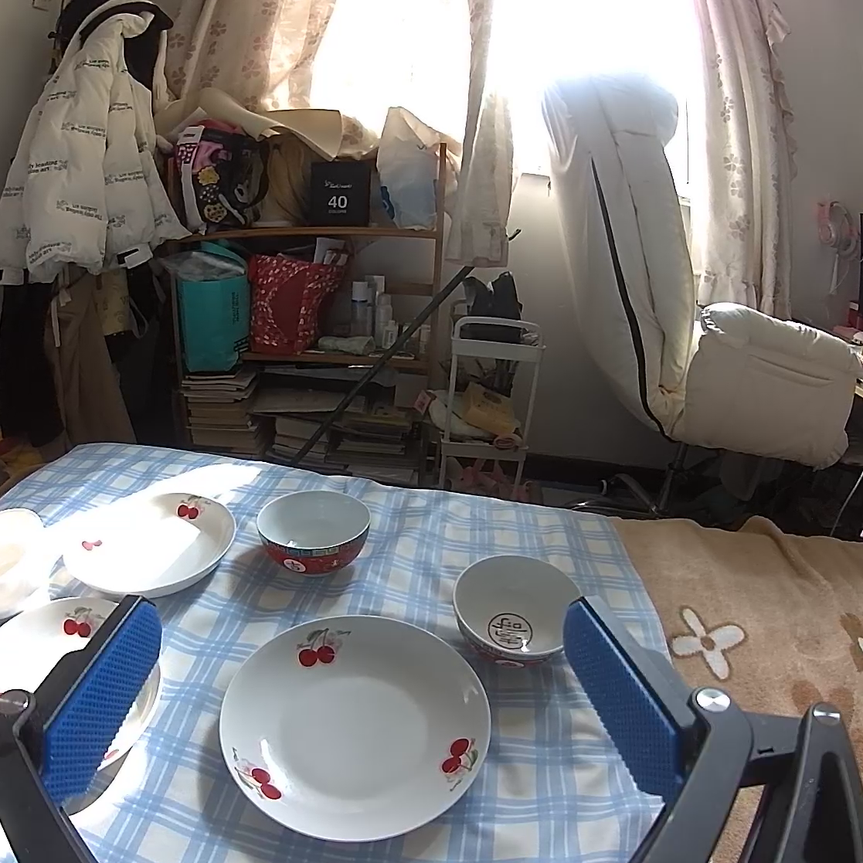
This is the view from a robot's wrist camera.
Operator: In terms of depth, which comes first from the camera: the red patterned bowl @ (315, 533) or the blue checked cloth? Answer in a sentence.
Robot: The closer one is the blue checked cloth.
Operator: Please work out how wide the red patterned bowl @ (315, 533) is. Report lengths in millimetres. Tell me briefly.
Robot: Just about 109 mm.
